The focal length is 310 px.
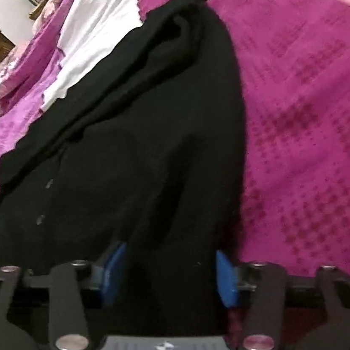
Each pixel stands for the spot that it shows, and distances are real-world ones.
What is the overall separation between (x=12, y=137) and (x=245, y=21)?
715 mm

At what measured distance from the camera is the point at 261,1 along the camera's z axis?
0.265 meters

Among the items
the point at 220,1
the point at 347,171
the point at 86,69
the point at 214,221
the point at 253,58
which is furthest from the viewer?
the point at 86,69

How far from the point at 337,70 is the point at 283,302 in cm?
13.8

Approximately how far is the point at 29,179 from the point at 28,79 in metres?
0.725

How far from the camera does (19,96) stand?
1.005 m

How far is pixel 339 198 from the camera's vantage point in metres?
0.127

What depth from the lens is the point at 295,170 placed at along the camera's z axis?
15.0 centimetres

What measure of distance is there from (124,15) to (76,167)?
471mm

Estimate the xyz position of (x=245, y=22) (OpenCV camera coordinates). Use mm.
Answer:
(66, -142, 266)

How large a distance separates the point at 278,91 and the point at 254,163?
5.2cm

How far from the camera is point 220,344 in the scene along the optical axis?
5.8 centimetres

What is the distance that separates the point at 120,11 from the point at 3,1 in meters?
2.238

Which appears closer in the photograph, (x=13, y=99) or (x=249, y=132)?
(x=249, y=132)

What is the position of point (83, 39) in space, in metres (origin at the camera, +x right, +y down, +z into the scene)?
(-0.243, -0.361, 0.766)

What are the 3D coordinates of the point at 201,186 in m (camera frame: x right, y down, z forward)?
(0.015, 0.007, 0.181)

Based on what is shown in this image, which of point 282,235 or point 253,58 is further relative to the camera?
point 253,58

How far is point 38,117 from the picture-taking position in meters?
0.656

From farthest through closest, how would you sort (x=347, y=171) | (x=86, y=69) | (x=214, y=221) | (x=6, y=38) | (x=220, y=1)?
(x=6, y=38) > (x=86, y=69) > (x=220, y=1) > (x=214, y=221) > (x=347, y=171)

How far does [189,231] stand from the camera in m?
0.168

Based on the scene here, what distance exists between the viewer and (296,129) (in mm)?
159

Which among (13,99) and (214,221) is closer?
(214,221)

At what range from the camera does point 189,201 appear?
0.182m
